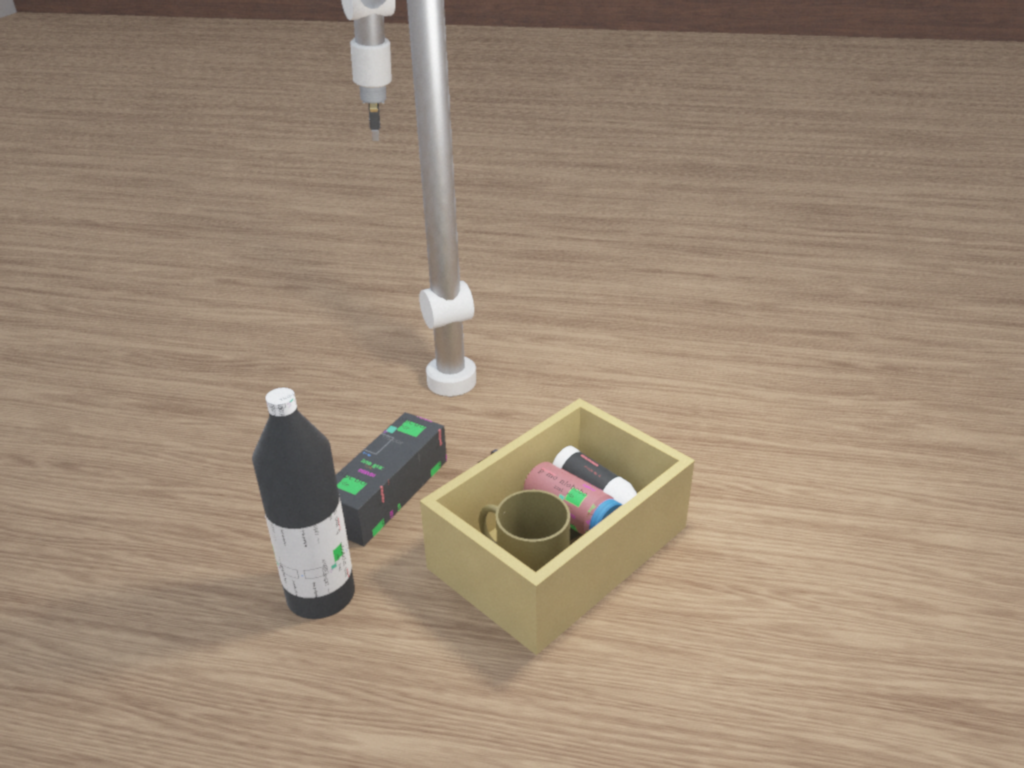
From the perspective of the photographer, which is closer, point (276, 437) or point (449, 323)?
point (276, 437)

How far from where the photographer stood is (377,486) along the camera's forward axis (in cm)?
119.0

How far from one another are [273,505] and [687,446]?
25.85 inches

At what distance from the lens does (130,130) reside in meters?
2.631

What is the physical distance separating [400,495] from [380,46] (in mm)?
727

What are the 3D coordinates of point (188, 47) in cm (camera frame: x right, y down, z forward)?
(-126.6, -131.6, 343.2)

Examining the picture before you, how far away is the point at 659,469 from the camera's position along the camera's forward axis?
3.880 feet

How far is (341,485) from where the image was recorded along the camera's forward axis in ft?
3.915

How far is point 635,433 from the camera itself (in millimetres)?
1195

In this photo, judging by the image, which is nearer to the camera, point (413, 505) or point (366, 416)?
point (413, 505)

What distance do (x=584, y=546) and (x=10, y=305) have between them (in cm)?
136.4

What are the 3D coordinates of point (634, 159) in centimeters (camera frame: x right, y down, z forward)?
(33.0, -60.5, 236.4)

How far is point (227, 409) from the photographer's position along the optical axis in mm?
1460

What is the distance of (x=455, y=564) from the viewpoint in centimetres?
109.5

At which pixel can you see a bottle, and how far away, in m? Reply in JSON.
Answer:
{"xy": [303, 510], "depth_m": 0.991}

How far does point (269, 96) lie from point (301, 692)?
2353mm

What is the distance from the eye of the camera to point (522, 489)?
1.226 m

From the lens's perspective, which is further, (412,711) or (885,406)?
(885,406)
